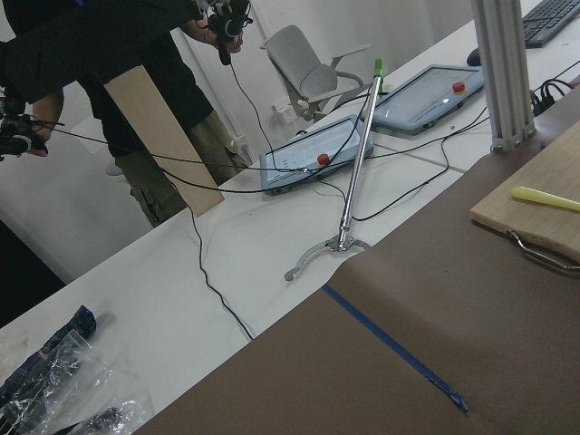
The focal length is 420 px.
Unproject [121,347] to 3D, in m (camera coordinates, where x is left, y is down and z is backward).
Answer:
(0.334, 0.253, -0.835)

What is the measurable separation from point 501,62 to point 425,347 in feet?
1.33

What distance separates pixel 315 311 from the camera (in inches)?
22.39

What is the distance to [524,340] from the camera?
429mm

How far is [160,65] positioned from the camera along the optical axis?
52.33 inches

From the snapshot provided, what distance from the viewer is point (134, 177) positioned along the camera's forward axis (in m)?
1.41

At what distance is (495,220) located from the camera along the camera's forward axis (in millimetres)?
545

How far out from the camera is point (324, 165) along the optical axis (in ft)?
3.30

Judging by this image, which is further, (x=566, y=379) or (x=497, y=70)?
(x=497, y=70)

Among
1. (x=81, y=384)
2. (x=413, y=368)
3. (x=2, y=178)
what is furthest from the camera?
(x=2, y=178)

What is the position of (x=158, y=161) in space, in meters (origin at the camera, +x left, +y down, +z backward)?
(0.321, -0.141, -1.024)

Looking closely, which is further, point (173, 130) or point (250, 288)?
point (173, 130)

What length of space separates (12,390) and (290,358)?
24.47 inches

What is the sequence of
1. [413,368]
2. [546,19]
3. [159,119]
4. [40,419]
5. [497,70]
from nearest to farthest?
[413,368] < [497,70] < [40,419] < [159,119] < [546,19]

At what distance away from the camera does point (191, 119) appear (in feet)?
4.65

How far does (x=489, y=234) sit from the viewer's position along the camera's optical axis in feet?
1.82

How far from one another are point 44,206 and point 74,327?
1484 mm

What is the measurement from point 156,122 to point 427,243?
701 mm

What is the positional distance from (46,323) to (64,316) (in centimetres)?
5.2

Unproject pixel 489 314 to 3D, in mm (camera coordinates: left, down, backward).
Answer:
(-221, 104, -467)

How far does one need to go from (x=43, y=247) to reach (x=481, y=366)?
2.28m

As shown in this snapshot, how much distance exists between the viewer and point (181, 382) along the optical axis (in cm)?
70.7

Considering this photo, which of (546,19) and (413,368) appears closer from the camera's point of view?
(413,368)
